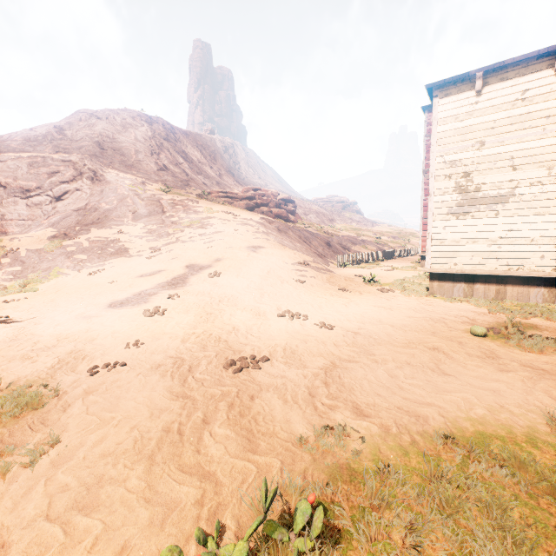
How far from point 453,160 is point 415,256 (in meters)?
27.1

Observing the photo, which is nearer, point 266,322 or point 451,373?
point 451,373

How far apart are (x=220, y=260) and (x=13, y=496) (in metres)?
11.9

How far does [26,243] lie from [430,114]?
27.9 metres

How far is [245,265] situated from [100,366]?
8.92m

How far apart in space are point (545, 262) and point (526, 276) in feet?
1.96

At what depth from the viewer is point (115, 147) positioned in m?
35.4

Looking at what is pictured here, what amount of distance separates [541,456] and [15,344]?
8598 millimetres

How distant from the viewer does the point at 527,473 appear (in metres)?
2.36

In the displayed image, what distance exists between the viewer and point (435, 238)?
9.79 m

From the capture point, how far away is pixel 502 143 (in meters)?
8.46

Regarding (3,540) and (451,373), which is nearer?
(3,540)

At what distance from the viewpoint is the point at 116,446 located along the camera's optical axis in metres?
2.79

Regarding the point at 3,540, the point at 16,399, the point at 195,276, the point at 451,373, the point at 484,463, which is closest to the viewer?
the point at 3,540

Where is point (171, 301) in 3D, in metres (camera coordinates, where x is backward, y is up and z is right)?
(-8.95, -0.77, -3.43)

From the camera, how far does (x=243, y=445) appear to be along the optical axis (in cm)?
280

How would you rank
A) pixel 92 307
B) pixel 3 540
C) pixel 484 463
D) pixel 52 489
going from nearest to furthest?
1. pixel 3 540
2. pixel 52 489
3. pixel 484 463
4. pixel 92 307

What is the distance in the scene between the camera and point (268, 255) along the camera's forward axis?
48.9ft

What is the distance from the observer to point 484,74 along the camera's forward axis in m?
8.51

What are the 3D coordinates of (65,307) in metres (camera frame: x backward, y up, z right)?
(-8.91, -0.96, -6.81)

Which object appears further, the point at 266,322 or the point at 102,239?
the point at 102,239

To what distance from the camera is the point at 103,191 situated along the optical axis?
23.5 metres

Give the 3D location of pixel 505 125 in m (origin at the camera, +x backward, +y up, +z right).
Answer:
(-8.38, 4.60, 6.85)
